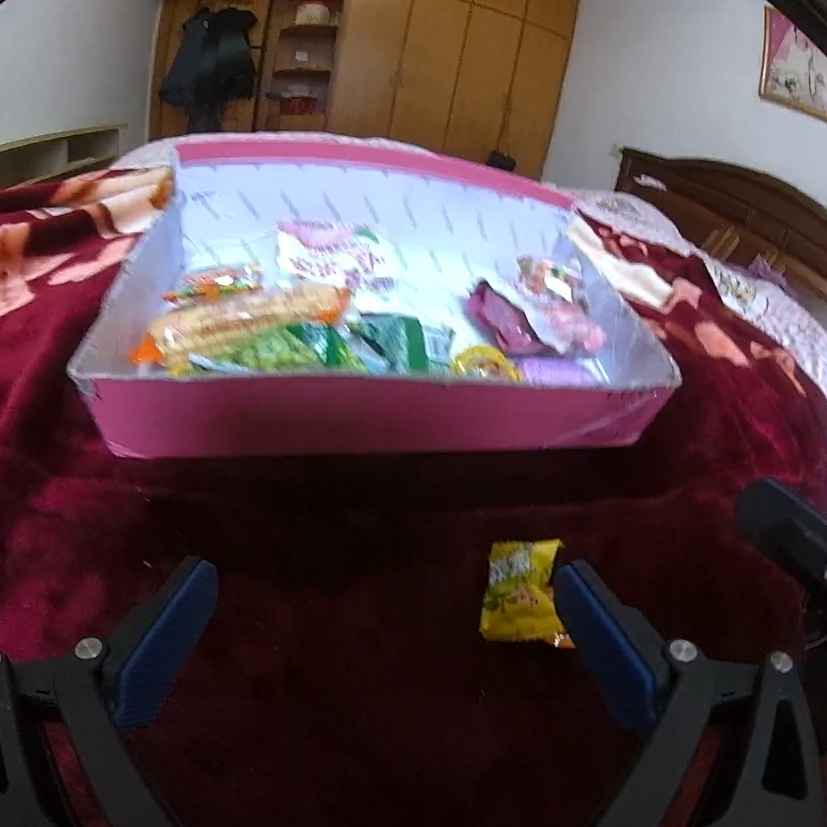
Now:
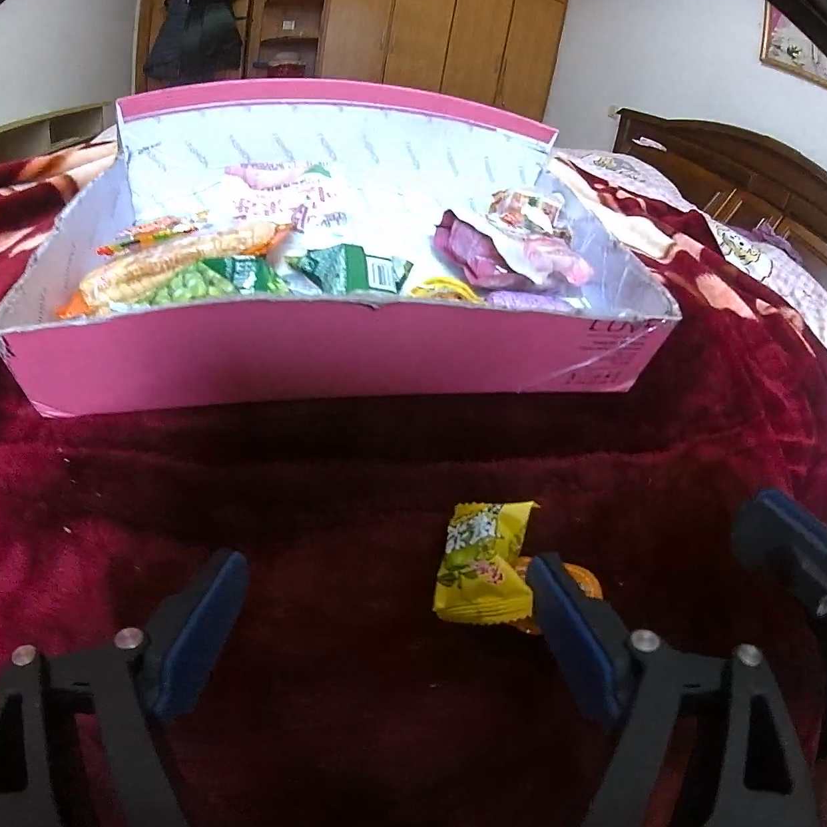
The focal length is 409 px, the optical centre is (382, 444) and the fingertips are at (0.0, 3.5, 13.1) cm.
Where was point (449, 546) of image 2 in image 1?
[492, 577]
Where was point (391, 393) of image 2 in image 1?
[440, 450]
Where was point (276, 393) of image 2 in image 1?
[343, 447]
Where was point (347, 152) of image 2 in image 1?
[389, 216]
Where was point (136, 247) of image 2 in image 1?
[201, 298]
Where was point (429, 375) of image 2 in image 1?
[473, 436]
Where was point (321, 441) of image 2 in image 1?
[380, 490]
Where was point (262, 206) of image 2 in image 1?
[316, 266]
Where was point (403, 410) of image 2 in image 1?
[449, 465]
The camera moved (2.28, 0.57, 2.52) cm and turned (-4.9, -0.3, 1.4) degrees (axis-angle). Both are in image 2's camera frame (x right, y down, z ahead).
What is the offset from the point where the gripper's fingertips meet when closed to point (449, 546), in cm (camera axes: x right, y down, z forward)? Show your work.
In image 1: (492, 577)
Lens distortion: too large to triangulate
Depth ≈ 12.9 cm
Right of the camera = (x − centre x) × depth ÷ focal length = (449 − 382) × 12.9 ÷ 409 = 2.1 cm
Down from the camera = (y − centre y) × depth ÷ focal length = (546 − 444) × 12.9 ÷ 409 = 3.2 cm
From the fingertips = (right, down, depth) − fingertips = (2.1, 3.2, 12.9) − (0.0, 3.5, 13.1) = (2.1, -0.3, -0.2) cm
Between the fingers? maybe
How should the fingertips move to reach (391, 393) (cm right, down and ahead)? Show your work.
In image 1: (440, 450)
Lens distortion: small
Corrected for the turn = (440, 450) rotated by (4.9, 0.3, -1.4) degrees = (442, 414)
Parallax in x = 442 − 391 = 51 px
Pixels from centre = 442 − 382 = 60 px
Depth = (focal length × move right − pixels from centre × move ahead) ÷ parallax = (409 × 2.28 − 60 × 2.52) ÷ 51 = (932.52 − 151.2) ÷ 51 = 781.32 ÷ 51 = 15.3 cm
Right of the camera = (x − centre x) × depth ÷ focal length = (391 − 382) × 15.3 ÷ 409 = 0.3 cm
Down from the camera = (y − centre y) × depth ÷ focal length = (393 − 444) × 15.3 ÷ 409 = -1.9 cm
From the fingertips = (right, down, depth) − fingertips = (0.3, -1.9, 15.3) − (0.0, 3.5, 13.1) = (0.3, -5.4, 2.2) cm
Between the fingers? no
